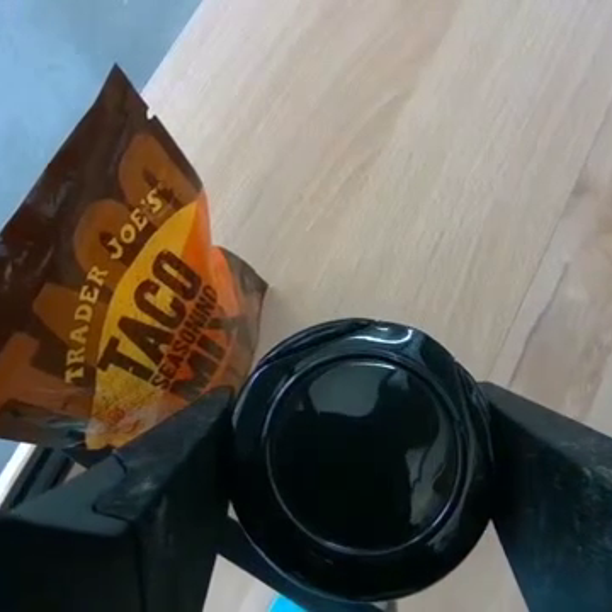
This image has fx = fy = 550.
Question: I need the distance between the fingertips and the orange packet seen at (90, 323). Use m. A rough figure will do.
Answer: 0.06

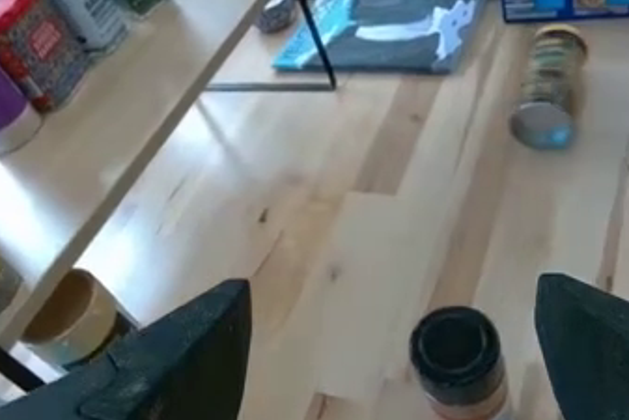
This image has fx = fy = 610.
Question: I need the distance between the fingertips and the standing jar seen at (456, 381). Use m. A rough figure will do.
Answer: 0.19

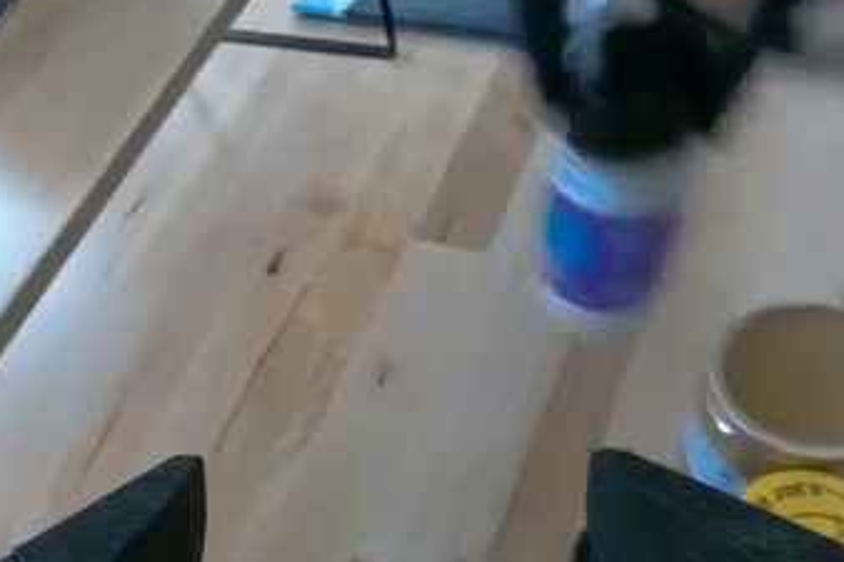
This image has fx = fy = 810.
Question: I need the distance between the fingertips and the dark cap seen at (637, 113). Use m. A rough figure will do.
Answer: 0.16

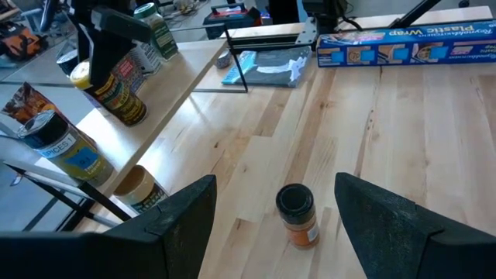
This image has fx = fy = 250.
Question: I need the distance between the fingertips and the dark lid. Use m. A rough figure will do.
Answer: 0.19

